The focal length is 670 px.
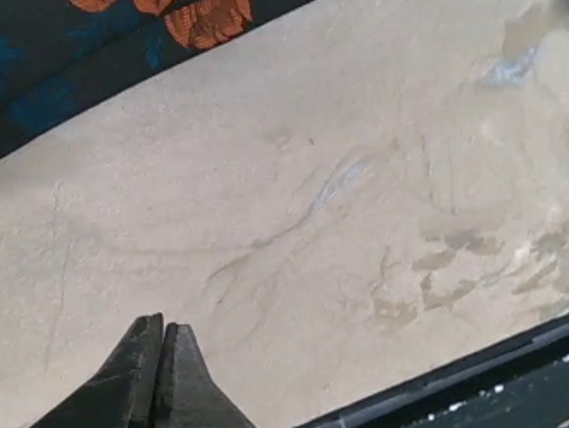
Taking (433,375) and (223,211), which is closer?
(223,211)

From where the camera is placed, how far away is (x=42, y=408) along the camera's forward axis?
0.22 meters

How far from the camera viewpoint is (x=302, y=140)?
0.21 metres

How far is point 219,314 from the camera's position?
23.7 cm

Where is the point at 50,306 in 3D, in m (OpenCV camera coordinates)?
(-0.073, 0.029, 0.203)

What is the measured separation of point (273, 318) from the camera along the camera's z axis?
0.818ft

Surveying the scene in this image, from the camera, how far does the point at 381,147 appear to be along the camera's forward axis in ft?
0.75

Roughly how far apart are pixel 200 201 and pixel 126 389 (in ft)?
0.37

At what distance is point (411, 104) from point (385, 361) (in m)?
0.12

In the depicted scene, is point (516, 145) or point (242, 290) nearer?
point (242, 290)

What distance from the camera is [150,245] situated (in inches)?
8.16

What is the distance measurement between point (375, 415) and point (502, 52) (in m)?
0.17

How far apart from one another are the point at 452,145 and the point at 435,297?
72 mm

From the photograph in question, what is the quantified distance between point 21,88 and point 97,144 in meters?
0.03

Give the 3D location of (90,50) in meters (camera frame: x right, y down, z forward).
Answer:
(-0.047, -0.039, 0.157)

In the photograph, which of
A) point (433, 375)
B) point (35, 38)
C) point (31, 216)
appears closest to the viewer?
point (35, 38)

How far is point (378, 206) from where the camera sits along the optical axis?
24.2 centimetres

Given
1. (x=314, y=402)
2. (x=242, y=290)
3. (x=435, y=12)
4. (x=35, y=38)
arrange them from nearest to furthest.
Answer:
(x=35, y=38), (x=435, y=12), (x=242, y=290), (x=314, y=402)

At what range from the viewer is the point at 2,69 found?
148mm

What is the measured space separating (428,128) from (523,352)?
0.16m

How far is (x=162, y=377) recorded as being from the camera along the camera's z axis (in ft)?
0.34

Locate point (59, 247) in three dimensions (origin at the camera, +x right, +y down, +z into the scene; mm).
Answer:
(-67, 10, 193)

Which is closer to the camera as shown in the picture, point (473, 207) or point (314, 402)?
point (473, 207)
